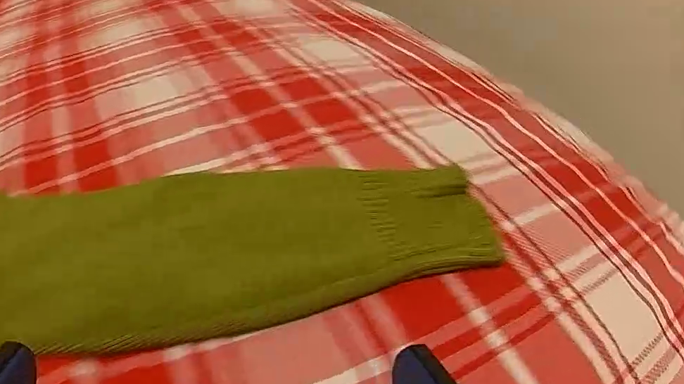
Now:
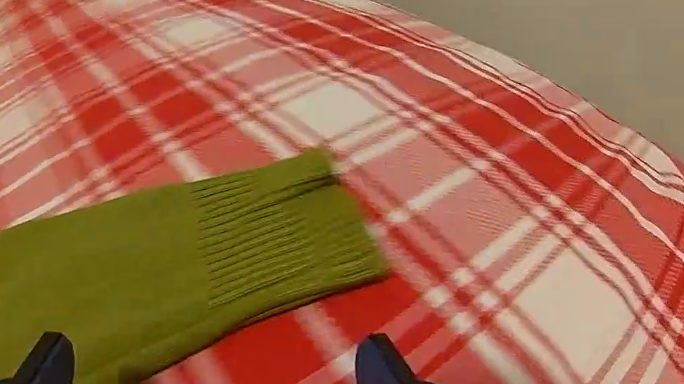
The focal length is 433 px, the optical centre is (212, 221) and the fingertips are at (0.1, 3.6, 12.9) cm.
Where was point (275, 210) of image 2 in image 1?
[424, 202]
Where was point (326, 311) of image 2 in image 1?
[461, 280]
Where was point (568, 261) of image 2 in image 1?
[619, 281]
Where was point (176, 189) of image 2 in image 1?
[345, 173]
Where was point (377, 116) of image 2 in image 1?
[489, 153]
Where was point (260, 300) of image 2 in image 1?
[416, 263]
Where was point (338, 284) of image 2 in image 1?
[469, 262]
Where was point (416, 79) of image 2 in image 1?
[515, 132]
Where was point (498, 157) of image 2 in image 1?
[574, 202]
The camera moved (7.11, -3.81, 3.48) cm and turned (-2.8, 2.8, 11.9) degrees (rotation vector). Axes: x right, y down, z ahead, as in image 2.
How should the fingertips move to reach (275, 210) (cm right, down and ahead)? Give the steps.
Same point in image 1: (424, 202)
Lens distortion: too large to triangulate
Estimated depth ≈ 18.8 cm
Right of the camera = (x - centre x) × depth / focal length = (275 - 212) × 18.8 / 433 = 2.7 cm
Down from the camera = (y - centre y) × depth / focal length = (210 - 221) × 18.8 / 433 = -0.5 cm
From the fingertips = (right, down, depth) - fingertips = (2.7, -0.5, 18.8) - (0.1, 3.6, 12.9) = (2.6, -4.1, 5.9) cm
Between the fingers? no
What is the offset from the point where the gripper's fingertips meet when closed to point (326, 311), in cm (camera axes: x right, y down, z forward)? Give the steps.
Same point in image 1: (461, 280)
Lens distortion: too large to triangulate
Estimated depth ≈ 15.5 cm
Right of the camera ≈ 4.2 cm
Down from the camera ≈ 3.4 cm
From the fingertips = (right, down, depth) - fingertips = (4.2, 3.4, 15.5) - (0.1, 3.6, 12.9) = (4.1, -0.2, 2.6) cm
Between the fingers? no
